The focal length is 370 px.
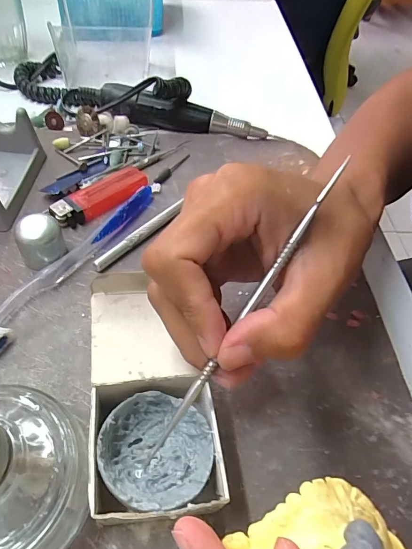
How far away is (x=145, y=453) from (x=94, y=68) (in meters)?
0.401

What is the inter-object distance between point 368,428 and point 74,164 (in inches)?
11.28

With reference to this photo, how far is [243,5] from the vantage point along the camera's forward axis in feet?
2.127

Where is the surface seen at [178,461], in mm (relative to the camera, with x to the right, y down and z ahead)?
(-13, 85, 157)

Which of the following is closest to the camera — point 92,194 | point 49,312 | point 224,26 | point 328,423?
point 328,423

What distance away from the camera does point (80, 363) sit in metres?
0.200

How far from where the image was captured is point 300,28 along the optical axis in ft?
3.594

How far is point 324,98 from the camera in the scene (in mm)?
1291

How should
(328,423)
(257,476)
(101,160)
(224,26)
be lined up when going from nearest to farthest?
(257,476)
(328,423)
(101,160)
(224,26)

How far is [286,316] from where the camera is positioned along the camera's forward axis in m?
0.141

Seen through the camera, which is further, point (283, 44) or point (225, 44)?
point (283, 44)

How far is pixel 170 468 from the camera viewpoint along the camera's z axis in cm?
15.5

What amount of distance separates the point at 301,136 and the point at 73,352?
1.122 m

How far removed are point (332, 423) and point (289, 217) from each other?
114mm

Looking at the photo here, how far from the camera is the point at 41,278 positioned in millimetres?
223

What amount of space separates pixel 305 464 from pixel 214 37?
2.295ft

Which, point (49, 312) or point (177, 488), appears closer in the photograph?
point (177, 488)

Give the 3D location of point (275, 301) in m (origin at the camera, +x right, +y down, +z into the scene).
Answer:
(0.026, 0.012, 0.151)

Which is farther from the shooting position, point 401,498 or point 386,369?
point 386,369

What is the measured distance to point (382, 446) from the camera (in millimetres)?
194

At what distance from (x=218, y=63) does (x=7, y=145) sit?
0.575 m

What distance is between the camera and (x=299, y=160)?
0.354 m

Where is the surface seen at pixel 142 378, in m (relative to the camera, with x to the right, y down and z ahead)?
(-0.030, 0.049, 0.163)
